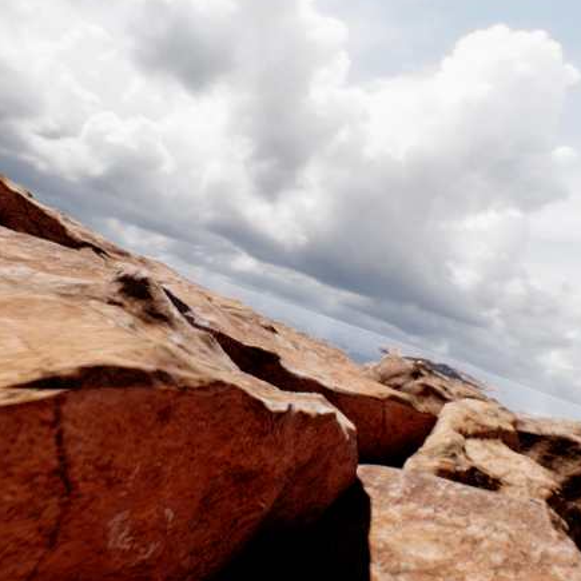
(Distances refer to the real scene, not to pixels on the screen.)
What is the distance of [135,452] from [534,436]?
46.4 metres

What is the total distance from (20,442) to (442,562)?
18.4 metres

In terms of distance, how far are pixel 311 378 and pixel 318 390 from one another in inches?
39.9

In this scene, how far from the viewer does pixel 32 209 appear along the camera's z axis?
46.7m

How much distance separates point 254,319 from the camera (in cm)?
4765

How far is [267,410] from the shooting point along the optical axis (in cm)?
1359

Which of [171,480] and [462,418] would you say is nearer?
[171,480]

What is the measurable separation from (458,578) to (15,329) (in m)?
18.8

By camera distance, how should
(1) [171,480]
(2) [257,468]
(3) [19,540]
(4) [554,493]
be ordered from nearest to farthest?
(3) [19,540] < (1) [171,480] < (2) [257,468] < (4) [554,493]

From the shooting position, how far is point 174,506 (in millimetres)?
10586

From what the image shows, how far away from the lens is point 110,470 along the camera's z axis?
8526 mm

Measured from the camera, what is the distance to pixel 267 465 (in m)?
14.3

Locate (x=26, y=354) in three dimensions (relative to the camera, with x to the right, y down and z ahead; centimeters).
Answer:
(-557, 135, 858)

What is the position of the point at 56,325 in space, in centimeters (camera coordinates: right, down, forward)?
(-623, 92, 1088)

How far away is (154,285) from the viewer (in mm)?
27142

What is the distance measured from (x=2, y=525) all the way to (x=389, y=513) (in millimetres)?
19145

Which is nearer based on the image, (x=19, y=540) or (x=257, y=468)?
(x=19, y=540)

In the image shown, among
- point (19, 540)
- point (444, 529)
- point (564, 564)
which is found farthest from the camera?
point (444, 529)

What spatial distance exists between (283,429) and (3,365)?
30.3 ft

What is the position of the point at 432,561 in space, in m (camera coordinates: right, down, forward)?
(5.75, 11.24, 19.22)

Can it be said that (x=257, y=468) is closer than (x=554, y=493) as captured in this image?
Yes

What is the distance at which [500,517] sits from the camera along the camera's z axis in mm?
21287

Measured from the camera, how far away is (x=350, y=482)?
23.8 m
